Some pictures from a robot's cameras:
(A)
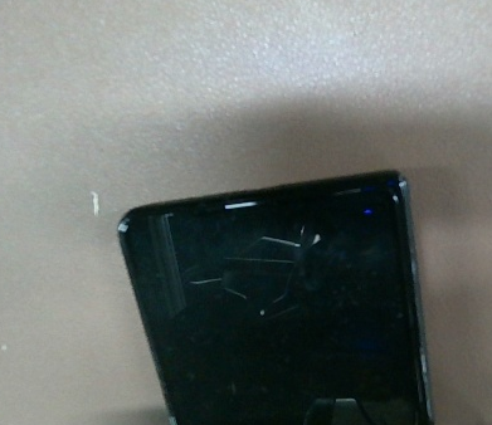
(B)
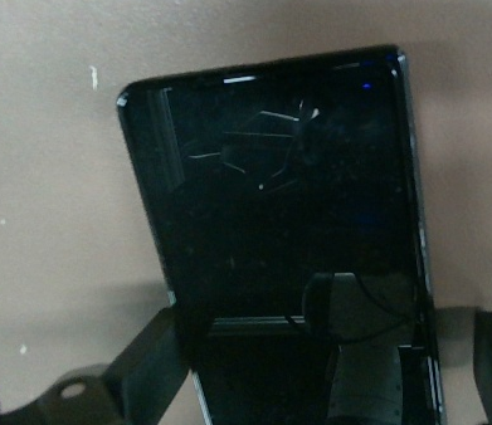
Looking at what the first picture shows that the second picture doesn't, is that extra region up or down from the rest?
up
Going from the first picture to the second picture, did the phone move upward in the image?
yes
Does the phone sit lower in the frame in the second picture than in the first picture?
no
